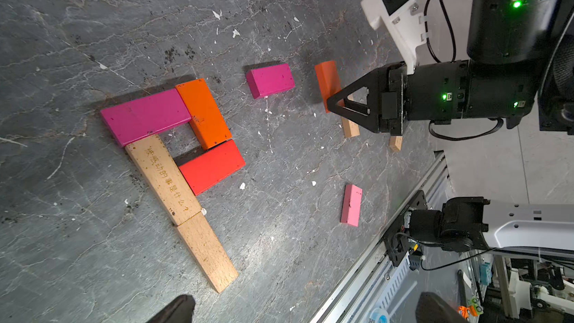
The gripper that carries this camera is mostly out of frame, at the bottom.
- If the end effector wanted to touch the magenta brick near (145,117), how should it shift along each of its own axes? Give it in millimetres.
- Left 133 mm; up 45 mm; forward 130 mm
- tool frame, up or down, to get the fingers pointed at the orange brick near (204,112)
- Up
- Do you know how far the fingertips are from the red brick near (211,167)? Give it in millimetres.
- 169 mm
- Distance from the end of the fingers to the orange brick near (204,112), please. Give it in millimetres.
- 195 mm
